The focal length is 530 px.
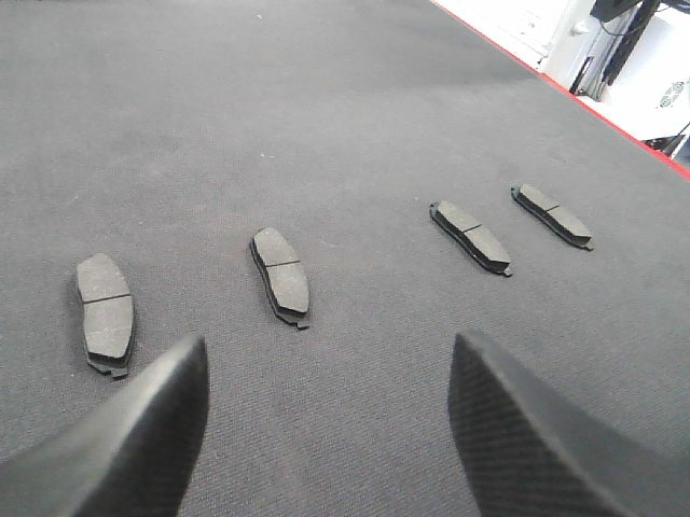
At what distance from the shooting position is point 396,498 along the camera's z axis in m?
0.347

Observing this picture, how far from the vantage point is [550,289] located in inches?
20.99

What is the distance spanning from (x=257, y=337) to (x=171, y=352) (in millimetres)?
309

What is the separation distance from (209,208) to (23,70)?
0.318m

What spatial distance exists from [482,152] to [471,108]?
0.132 metres

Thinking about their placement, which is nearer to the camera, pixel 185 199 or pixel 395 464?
pixel 395 464

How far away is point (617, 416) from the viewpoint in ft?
1.426

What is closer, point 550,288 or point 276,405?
point 276,405

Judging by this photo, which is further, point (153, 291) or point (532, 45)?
point (532, 45)

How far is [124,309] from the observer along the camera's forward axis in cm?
39.2

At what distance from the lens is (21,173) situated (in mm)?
495

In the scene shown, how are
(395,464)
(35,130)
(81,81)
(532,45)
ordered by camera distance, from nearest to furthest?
1. (395,464)
2. (35,130)
3. (81,81)
4. (532,45)

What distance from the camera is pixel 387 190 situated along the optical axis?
60.2 centimetres

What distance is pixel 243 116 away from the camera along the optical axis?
65.6 centimetres

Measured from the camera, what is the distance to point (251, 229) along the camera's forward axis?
0.504m

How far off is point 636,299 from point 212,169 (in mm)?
462

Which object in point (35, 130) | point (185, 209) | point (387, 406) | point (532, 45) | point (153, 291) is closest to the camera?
point (387, 406)

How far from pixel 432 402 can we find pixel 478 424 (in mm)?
318

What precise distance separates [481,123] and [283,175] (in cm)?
35.6

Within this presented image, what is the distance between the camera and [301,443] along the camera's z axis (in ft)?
1.180

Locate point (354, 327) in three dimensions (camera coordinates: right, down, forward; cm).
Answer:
(2.1, 7.7, 44.2)

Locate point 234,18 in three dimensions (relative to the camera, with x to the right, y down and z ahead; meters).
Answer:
(-0.156, -0.360, 0.883)

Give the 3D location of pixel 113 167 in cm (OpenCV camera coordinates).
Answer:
(-21.3, -6.8, 53.0)
